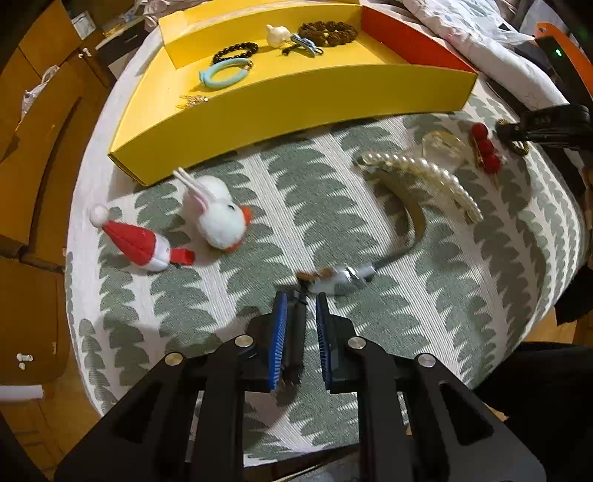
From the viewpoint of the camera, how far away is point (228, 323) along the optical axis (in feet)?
0.470

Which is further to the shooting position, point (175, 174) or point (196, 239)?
point (196, 239)

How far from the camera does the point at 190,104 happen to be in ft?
0.646

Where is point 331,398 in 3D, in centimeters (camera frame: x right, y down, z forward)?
(2.2, 10.3, 12.3)

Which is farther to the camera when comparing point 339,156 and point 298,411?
point 339,156

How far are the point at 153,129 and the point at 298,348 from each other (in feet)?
0.579

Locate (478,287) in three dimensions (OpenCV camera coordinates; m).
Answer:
(0.146, 0.037, 0.140)

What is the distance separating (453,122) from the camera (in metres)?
0.171

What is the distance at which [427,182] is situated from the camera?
0.542ft

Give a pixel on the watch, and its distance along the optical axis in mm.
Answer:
(333, 276), 129 mm

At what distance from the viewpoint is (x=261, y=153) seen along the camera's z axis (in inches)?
7.32

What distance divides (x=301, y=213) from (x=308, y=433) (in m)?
0.161

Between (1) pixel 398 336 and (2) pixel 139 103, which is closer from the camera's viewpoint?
(1) pixel 398 336

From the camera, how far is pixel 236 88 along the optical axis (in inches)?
4.82

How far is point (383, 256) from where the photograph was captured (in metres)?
0.155

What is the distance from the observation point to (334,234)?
0.532ft

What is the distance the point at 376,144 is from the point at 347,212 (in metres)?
0.069

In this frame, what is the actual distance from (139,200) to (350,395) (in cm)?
23.5
